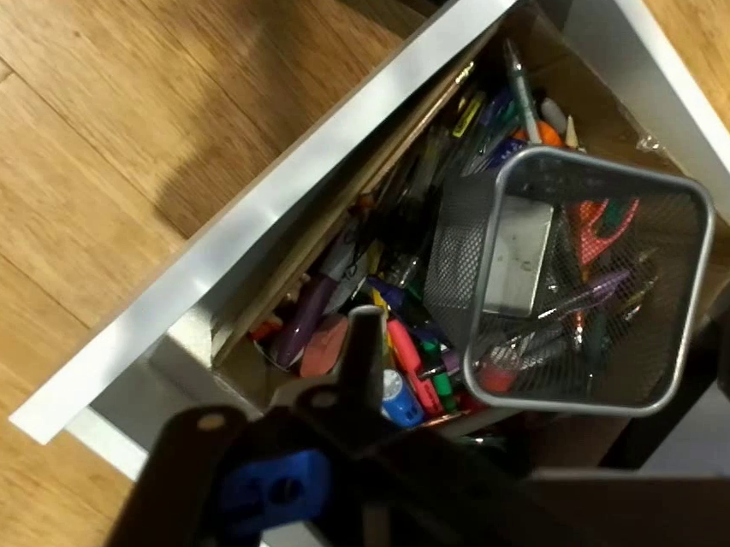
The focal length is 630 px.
Roughly how much farther back than the open drawer located at (301, 166) is the cardboard box located at (576, 68), in inches? Just the number.
=> 1.7
the camera and point (721, 177) less than 29 inches apart? (Y/N)
=> Y.
How far is point (380, 276) from where the picture was taken, in inches? Just the number.
=> 13.0
